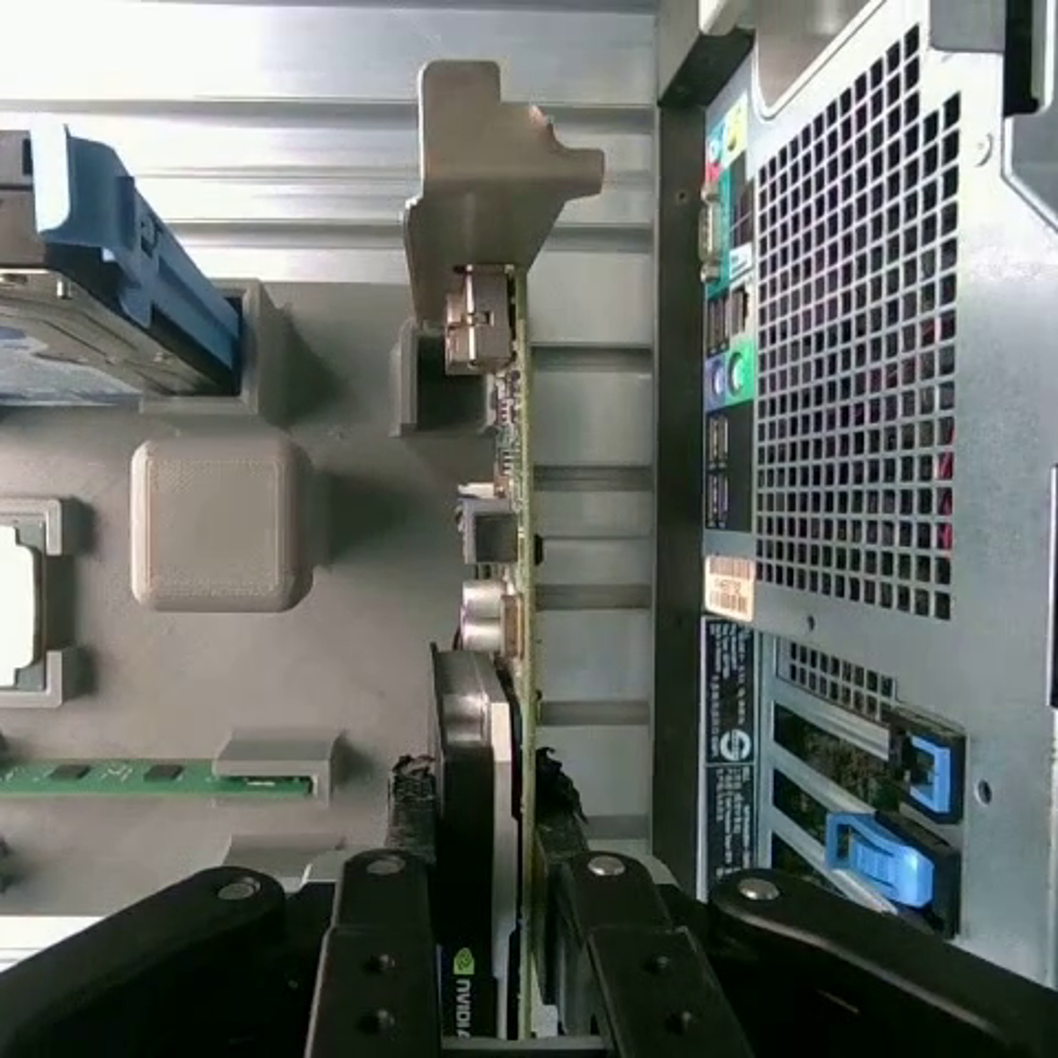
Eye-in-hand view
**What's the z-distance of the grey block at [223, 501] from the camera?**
about 14.5 cm

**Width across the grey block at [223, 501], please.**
about 2.9 cm

